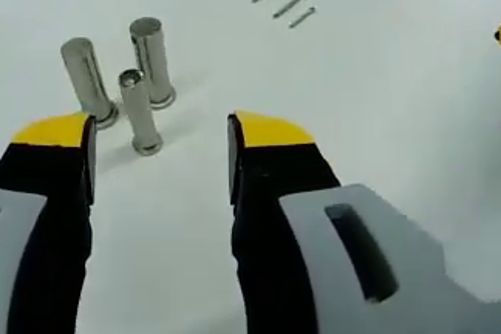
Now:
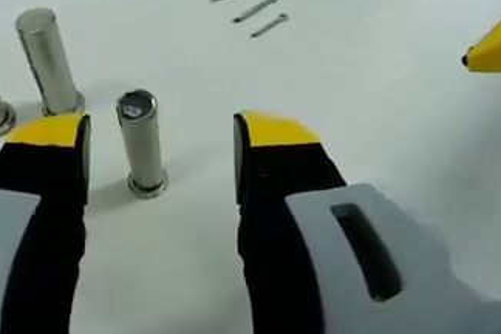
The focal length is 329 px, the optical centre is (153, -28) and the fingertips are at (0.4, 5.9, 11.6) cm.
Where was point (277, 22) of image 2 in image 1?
[307, 14]
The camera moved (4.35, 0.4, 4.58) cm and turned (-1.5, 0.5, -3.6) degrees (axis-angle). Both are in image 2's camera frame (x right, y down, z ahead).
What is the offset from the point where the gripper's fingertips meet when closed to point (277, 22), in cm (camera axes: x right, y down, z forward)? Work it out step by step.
Match in image 1: (307, 14)
Lens distortion: too large to triangulate
Depth ≈ 23.8 cm
Right of the camera ≈ 9.5 cm
Down from the camera ≈ 3.8 cm
From the fingertips = (right, down, depth) - fingertips = (9.5, 3.8, 23.8) - (0.4, 5.9, 11.6) = (9.1, -2.1, 12.2) cm
Between the fingers? no
